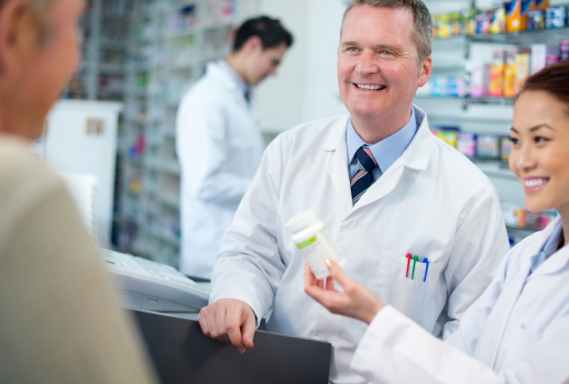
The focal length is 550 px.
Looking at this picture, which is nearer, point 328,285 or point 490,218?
point 328,285

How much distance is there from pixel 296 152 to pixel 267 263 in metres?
0.37

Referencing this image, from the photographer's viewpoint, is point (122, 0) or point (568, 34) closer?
point (568, 34)

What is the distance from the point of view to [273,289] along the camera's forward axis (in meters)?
1.75

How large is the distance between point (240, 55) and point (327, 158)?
2054 millimetres

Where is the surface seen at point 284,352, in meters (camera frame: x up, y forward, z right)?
(-0.38, 1.30, 0.00)

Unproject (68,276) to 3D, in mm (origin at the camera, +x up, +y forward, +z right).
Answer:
(-73, 466, -185)

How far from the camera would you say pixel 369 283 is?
5.09 ft

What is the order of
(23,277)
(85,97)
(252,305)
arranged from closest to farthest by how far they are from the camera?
(23,277) → (252,305) → (85,97)

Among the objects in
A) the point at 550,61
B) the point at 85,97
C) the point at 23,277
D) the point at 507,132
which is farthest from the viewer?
the point at 85,97

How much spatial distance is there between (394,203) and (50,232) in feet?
4.07

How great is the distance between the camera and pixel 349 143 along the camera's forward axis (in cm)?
174

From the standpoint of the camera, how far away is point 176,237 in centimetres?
634

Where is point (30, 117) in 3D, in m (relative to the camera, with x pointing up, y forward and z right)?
(0.08, 0.61, -0.28)

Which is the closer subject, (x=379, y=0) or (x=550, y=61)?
(x=379, y=0)

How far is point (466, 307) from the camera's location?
59.4 inches

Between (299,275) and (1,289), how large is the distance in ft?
4.05

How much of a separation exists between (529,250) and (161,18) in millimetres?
7509

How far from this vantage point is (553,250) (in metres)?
1.27

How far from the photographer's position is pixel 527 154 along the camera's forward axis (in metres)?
1.15

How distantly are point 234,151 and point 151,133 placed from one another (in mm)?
4762

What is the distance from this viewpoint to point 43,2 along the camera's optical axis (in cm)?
56

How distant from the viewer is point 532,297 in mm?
1181
